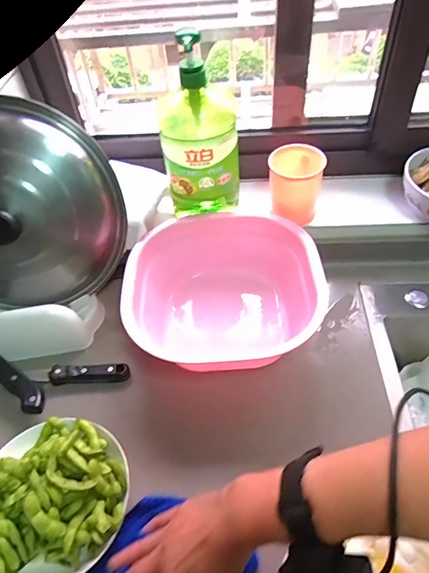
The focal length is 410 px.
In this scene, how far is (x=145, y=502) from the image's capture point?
462 millimetres

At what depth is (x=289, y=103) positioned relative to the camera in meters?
0.696

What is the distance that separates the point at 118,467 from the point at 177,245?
32.2cm

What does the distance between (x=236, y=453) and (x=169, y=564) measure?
17.0 centimetres

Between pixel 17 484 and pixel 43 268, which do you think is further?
pixel 43 268

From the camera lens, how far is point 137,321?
0.533 m

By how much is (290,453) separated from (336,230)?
0.349 m

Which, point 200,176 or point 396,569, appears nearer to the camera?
point 396,569

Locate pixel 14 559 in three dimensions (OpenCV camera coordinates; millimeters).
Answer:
(-204, 278, 418)

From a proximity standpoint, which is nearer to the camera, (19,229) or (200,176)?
(19,229)

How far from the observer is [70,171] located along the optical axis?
21.69 inches

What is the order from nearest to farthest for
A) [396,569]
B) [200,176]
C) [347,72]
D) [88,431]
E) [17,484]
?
1. [396,569]
2. [17,484]
3. [88,431]
4. [200,176]
5. [347,72]

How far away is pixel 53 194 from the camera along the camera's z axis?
0.552 meters

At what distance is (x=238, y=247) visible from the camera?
2.147 feet

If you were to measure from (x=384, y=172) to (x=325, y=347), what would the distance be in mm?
339

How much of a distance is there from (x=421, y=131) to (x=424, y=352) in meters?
0.367

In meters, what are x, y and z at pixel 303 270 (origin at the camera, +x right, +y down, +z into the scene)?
(0.128, -0.023, 0.587)

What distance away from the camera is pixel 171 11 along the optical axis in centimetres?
90.8

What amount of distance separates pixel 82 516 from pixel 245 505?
0.632 feet

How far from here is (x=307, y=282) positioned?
56.8 cm

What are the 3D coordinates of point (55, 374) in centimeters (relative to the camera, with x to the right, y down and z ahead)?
(-21.9, 12.1, 56.6)

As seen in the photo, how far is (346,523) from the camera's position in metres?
0.306

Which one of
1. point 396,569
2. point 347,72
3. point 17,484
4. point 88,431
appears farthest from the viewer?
point 347,72
